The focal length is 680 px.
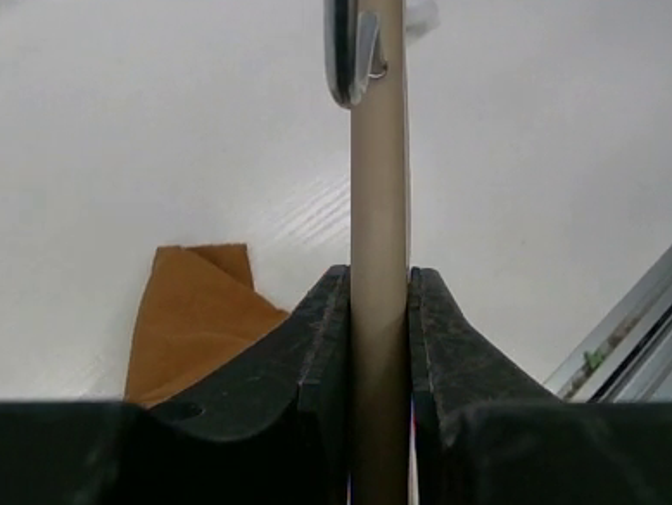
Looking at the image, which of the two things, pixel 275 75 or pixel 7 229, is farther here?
pixel 275 75

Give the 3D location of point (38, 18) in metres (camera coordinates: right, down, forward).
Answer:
(-0.189, -0.150, 0.442)

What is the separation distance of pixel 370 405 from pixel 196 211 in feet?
1.076

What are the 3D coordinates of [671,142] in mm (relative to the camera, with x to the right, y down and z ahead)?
(272, -89, 518)

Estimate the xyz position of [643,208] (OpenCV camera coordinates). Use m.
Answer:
(0.236, -0.033, 0.495)

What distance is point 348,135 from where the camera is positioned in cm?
46.2

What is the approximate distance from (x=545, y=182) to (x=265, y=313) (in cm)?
22.5

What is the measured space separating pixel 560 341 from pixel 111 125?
325mm

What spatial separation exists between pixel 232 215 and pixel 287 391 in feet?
1.168

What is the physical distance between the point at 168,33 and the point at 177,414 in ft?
1.399

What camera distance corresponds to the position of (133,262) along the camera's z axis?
41.4 cm

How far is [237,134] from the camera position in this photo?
0.448 metres

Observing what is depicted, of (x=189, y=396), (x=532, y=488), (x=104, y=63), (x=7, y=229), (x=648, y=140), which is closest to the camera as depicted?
(x=532, y=488)

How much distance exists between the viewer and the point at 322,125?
18.16 inches

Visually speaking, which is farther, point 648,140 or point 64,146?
point 648,140

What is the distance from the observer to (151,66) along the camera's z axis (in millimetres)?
449

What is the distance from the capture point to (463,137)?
1.576 feet

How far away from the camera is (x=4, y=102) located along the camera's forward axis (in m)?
0.424

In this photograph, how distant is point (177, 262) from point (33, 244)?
80 millimetres

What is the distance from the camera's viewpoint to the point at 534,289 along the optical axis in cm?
46.0

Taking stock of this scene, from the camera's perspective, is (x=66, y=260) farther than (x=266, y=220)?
No

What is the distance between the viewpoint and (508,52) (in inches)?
20.03

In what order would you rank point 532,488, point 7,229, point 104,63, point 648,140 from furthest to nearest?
point 648,140 → point 104,63 → point 7,229 → point 532,488
